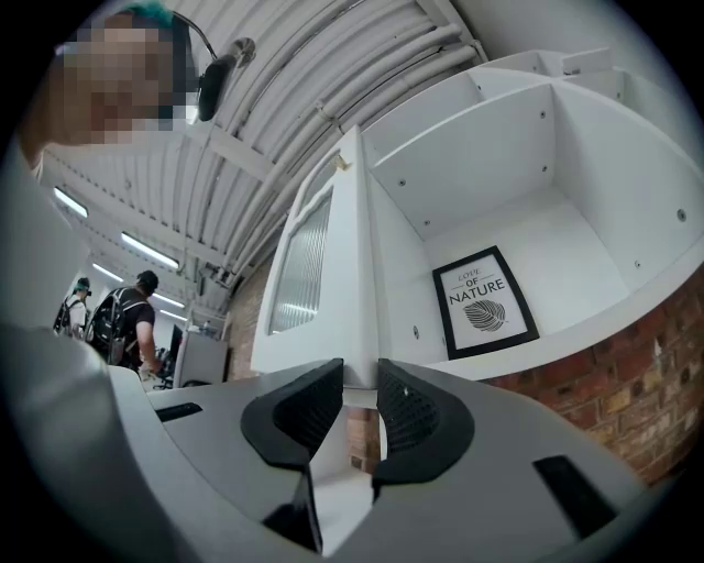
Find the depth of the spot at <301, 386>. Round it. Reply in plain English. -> 7 centimetres or so.
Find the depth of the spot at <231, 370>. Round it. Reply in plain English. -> 148 centimetres or so.
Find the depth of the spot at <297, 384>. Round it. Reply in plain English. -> 7 centimetres or so.
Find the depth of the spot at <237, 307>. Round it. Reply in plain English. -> 223 centimetres or so.
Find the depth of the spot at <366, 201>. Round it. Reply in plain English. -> 19 centimetres or so.
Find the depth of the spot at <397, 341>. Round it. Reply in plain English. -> 14 centimetres or so.
